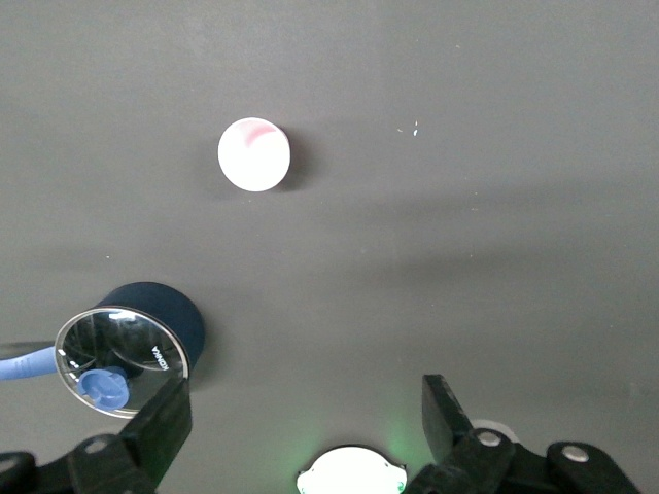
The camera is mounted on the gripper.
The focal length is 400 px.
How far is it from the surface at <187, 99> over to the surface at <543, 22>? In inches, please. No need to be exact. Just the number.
16
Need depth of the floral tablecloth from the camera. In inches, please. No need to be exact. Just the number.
floral tablecloth not found
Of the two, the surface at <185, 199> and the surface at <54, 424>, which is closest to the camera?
surface at <185, 199>
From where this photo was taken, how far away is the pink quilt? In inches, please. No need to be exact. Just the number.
no pink quilt in view
